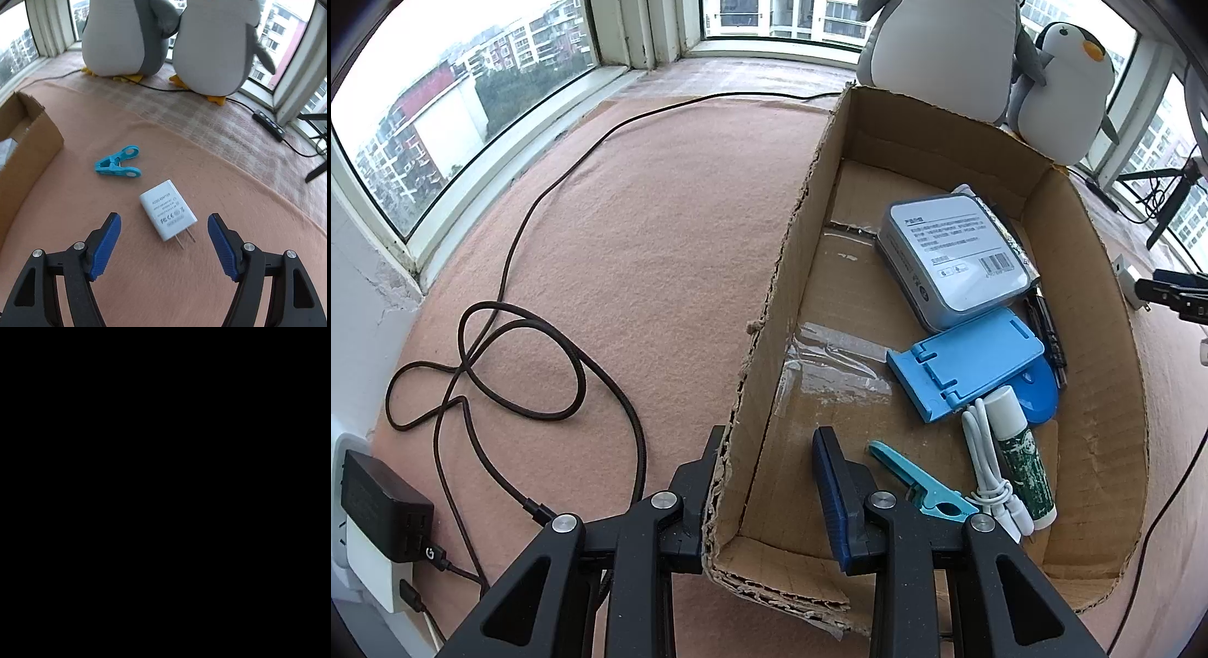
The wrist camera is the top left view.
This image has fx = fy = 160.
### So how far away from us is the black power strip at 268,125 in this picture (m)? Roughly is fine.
0.21m

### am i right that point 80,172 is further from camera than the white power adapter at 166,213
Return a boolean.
True

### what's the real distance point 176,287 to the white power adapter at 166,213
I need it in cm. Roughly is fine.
8cm

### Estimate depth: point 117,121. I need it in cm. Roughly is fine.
20cm

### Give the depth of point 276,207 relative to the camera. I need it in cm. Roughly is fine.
16cm

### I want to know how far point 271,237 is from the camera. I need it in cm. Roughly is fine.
14cm

